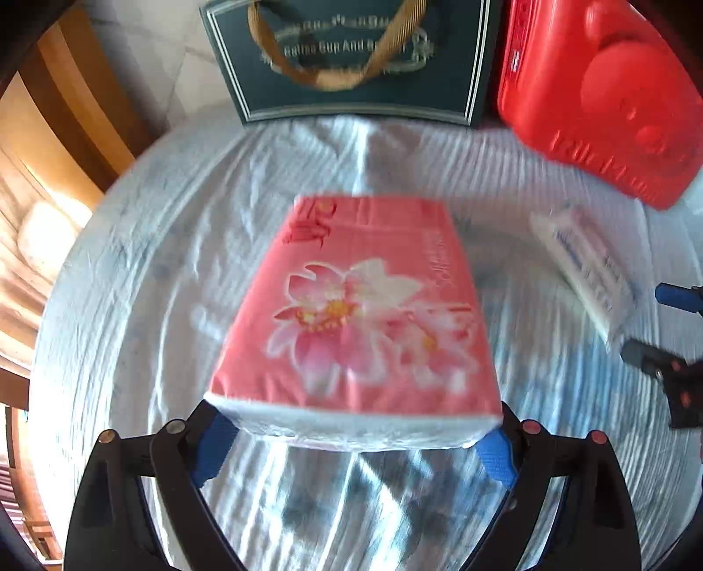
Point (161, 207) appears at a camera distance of 239 mm.
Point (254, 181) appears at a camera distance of 230 mm.
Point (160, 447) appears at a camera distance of 57 mm.
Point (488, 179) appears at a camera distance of 207 mm.
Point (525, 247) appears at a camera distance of 176 mm.
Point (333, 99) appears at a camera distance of 245 mm.
